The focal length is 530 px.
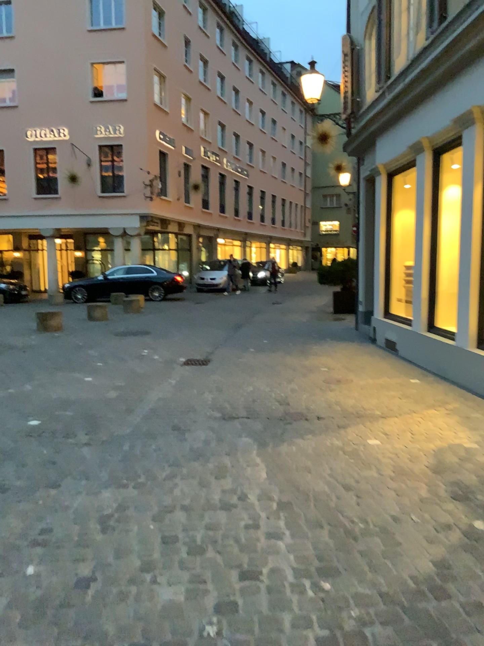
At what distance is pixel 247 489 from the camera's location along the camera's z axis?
3.04m

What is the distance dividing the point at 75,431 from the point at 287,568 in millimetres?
2501

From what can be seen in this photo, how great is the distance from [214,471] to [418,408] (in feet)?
6.99

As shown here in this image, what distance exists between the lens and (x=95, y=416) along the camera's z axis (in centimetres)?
464

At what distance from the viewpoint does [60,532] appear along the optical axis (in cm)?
261

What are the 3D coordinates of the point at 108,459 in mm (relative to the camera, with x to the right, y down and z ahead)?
(-896, 968, 3615)

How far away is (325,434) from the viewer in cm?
400

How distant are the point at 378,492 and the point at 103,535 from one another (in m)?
1.47

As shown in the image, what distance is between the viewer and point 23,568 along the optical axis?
90.2 inches

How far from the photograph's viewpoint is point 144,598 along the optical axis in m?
2.07

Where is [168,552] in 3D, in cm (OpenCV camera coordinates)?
(-32, 106, 239)

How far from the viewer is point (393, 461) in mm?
3400

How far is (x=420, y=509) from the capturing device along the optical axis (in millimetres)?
2740

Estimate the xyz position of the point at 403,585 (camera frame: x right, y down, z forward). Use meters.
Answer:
(0.64, 1.06, 2.10)

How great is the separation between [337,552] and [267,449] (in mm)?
1378

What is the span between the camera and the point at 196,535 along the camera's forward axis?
100.0 inches
